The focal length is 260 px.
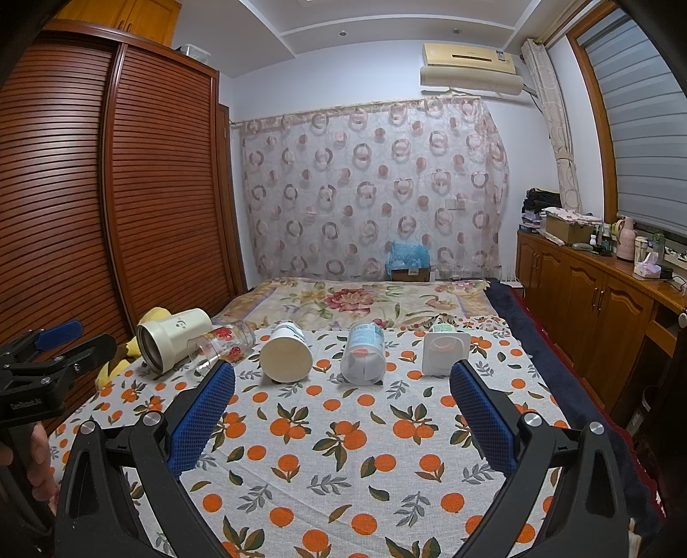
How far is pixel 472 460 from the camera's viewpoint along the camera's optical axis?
193 millimetres

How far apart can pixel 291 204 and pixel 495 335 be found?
2.122 m

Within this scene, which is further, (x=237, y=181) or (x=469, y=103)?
(x=237, y=181)

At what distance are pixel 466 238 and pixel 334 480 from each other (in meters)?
2.148

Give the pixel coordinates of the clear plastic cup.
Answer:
(363, 354)

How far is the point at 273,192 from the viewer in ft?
7.259

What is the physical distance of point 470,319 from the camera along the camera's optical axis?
1.018m

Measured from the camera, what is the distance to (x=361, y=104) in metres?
1.819

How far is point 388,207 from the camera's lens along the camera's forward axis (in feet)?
6.837

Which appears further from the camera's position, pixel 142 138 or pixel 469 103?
pixel 469 103

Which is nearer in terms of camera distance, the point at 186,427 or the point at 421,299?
the point at 186,427

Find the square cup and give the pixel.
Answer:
(445, 350)

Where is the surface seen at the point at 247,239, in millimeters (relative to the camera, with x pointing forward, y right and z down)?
(2397, -902, -475)

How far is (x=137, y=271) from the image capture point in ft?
2.642

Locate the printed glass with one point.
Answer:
(223, 344)

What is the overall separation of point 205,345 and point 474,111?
7.846ft

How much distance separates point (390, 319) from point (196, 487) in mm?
997

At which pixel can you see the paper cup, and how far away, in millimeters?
(286, 352), 337 millimeters

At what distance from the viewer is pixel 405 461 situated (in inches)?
8.28

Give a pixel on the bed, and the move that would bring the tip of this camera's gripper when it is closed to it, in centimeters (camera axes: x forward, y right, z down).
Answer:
(344, 472), offset (7.6, 0.1, 13.5)

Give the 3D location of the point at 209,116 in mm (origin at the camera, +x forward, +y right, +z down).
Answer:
(1115, -743, -968)

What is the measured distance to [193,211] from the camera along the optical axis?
44.36 inches
